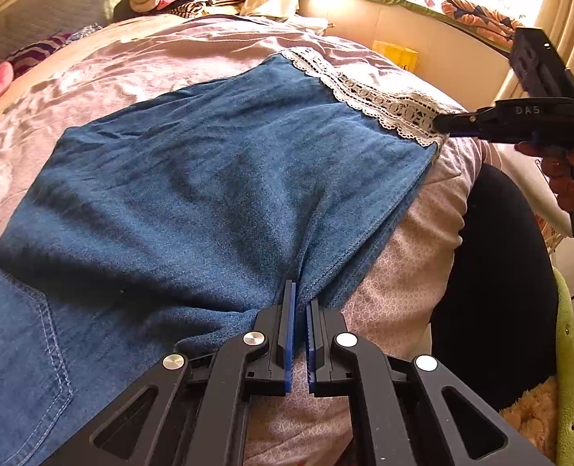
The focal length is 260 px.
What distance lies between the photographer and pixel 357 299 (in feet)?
0.442

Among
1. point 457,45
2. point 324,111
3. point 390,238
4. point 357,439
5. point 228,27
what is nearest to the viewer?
point 357,439

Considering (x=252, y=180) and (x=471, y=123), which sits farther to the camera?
(x=471, y=123)

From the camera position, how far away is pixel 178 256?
0.116 metres

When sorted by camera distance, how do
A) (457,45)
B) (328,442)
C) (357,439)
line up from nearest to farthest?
(357,439) < (328,442) < (457,45)

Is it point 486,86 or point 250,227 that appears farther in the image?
point 486,86

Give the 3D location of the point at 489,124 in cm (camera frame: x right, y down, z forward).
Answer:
(17.4, -9.4, 15.5)

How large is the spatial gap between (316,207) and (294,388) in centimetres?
9.7

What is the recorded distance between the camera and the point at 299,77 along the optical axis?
0.209 metres

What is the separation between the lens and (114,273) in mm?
101

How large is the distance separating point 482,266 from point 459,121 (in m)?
0.131

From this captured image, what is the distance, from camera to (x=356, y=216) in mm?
143

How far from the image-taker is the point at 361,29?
1224 mm

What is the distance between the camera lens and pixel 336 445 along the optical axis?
112 mm

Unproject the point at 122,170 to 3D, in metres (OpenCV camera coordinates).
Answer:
(-0.105, -0.039, 0.135)

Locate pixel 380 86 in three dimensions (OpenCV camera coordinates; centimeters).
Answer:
(12.0, -19.0, 27.6)

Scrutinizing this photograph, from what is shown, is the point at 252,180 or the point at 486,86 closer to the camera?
the point at 252,180

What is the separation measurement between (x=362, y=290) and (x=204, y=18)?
75.9cm

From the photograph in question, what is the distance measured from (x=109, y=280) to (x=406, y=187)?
184 mm

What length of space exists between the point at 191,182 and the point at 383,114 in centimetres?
18.1

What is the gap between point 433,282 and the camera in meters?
0.163

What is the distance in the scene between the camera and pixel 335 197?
14.8 cm

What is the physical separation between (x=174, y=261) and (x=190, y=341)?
0.039m
